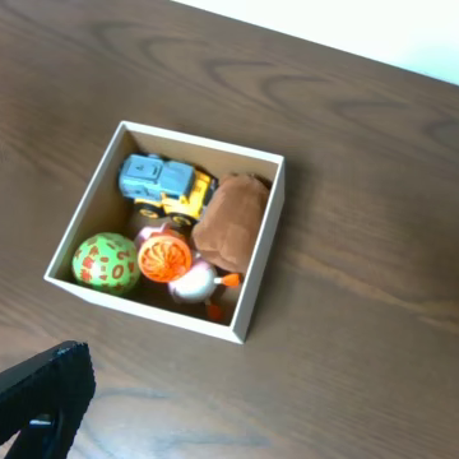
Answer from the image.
gripper to the green ball at pixel (x=103, y=262): go left or go right? Answer in a sentence.
Answer:
For alignment with the green ball at pixel (x=103, y=262), the direction of travel is left.
How far ahead of the fingertips is the green ball at pixel (x=103, y=262), measured along the gripper's pointing direction? Answer in a sentence.
Answer:
The forward offset of the green ball at pixel (x=103, y=262) from the gripper's fingertips along the tool axis is 270 millimetres.
